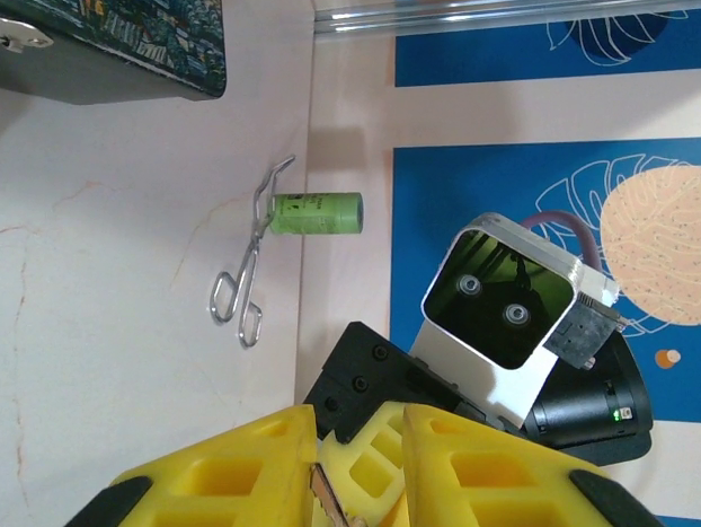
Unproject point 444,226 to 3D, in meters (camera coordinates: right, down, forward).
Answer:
(0.152, -0.060, 0.714)

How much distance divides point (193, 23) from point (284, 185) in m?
0.38

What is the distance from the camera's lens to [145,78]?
0.595 ft

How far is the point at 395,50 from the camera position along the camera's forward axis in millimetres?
774

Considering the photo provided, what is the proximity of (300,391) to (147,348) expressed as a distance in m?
0.44

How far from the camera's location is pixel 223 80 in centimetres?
23.5

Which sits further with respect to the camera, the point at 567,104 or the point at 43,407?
the point at 567,104

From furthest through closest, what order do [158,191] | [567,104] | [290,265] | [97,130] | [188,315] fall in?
[567,104]
[290,265]
[188,315]
[158,191]
[97,130]

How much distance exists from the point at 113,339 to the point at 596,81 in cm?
77.3

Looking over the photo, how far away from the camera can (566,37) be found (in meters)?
0.72

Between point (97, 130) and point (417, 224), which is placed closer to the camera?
point (97, 130)

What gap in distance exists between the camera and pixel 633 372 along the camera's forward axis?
205 millimetres

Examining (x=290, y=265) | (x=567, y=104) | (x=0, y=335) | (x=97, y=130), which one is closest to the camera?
(x=0, y=335)

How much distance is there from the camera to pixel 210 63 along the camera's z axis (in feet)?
0.72

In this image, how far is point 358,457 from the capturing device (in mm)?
125

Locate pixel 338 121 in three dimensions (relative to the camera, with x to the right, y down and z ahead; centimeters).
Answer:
(-2.1, -24.7, 77.1)

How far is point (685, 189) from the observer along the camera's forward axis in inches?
25.84

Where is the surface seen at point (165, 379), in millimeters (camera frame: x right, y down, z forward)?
(-137, 86, 327)

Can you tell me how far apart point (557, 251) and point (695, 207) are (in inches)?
26.57

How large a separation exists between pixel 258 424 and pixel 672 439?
73.5 cm

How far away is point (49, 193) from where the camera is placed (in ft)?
0.75

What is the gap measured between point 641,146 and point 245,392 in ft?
2.23
